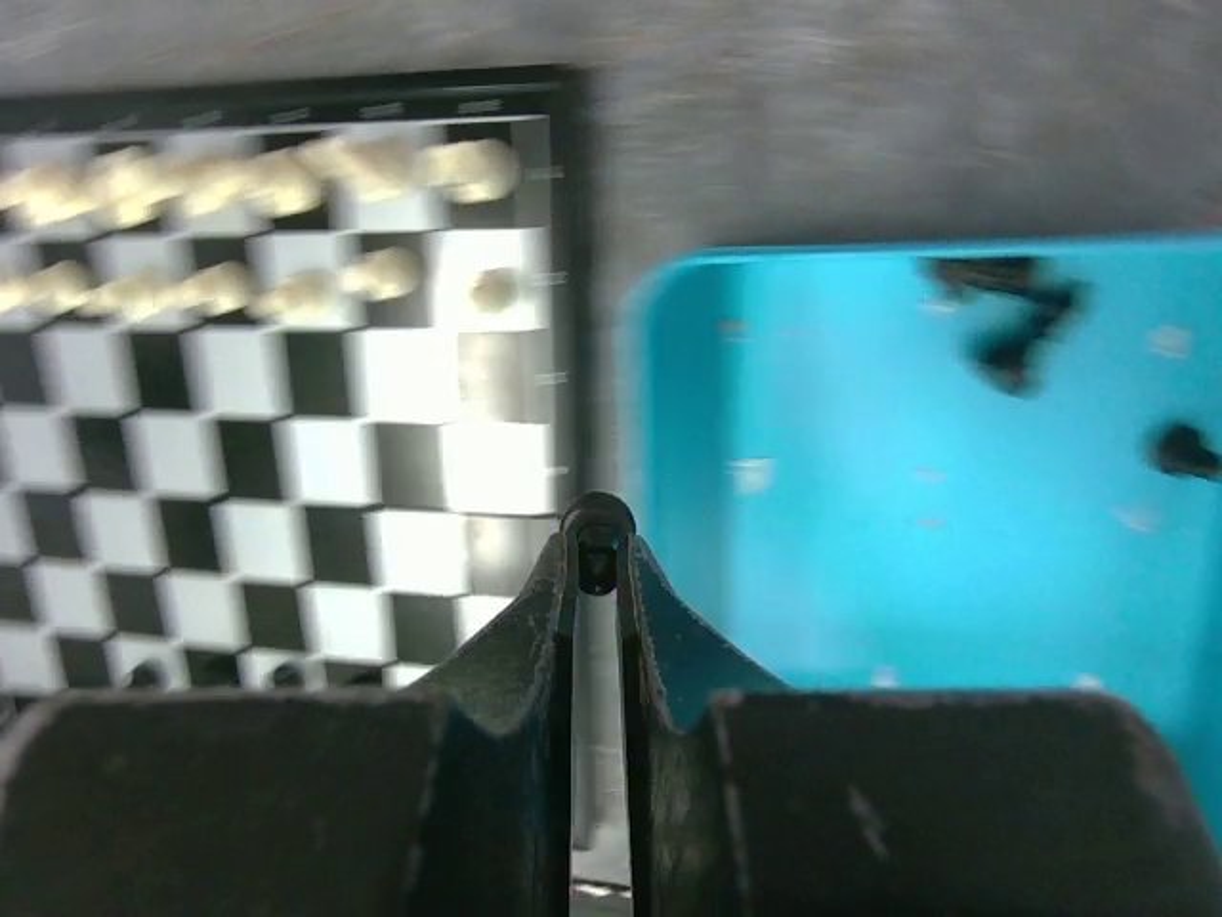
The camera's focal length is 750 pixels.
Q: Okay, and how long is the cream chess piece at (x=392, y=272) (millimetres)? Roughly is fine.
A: 26mm.
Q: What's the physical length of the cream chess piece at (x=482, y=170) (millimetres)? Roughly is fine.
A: 30mm.
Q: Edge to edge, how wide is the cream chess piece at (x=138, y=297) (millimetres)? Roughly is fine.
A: 16mm.
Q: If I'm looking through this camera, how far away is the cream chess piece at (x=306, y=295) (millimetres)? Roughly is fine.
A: 245mm.
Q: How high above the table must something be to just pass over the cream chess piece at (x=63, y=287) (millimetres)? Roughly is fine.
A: 19mm.
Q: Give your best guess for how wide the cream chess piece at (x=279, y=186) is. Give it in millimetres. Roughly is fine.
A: 22mm.
